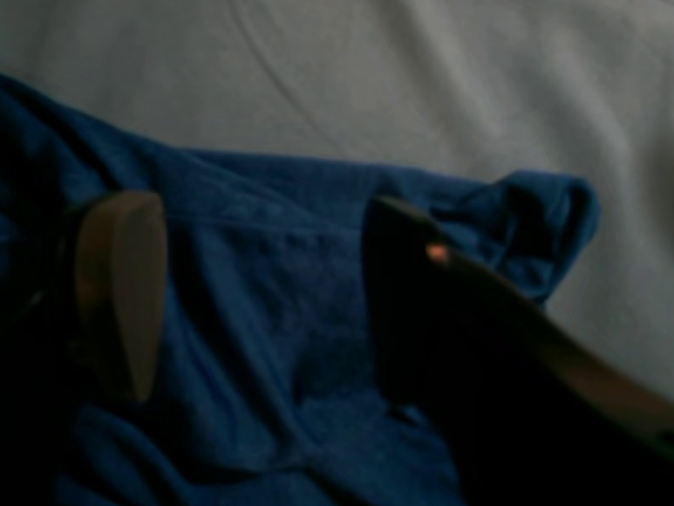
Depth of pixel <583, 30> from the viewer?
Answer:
30.6 centimetres.
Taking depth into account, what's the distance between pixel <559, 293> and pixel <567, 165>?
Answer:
7.1 centimetres.
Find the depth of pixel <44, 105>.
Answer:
19.7 centimetres.
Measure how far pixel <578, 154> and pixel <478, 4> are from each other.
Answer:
10.1 centimetres.
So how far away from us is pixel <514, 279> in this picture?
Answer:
24.4 centimetres.
